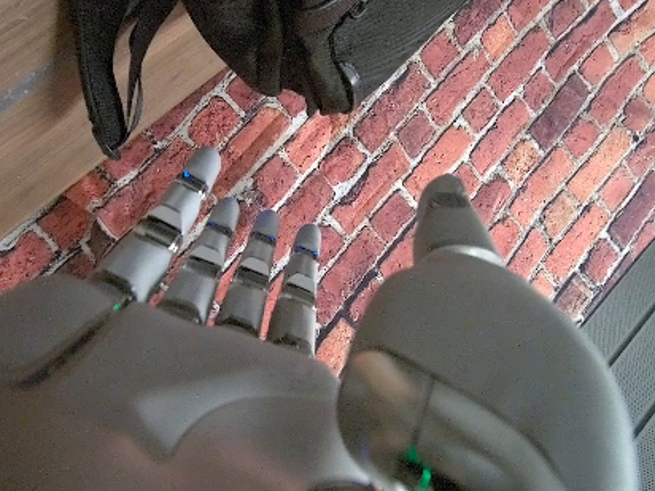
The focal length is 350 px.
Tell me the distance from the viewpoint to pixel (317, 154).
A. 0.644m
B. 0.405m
A. 0.644m

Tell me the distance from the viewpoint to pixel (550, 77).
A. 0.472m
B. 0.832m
B. 0.832m

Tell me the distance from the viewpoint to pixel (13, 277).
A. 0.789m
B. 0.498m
B. 0.498m

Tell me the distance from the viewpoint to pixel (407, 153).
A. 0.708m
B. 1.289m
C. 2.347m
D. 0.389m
A. 0.708m

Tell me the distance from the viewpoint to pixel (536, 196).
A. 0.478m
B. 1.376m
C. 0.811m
C. 0.811m

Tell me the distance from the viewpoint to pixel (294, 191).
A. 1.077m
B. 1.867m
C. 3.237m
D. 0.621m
D. 0.621m

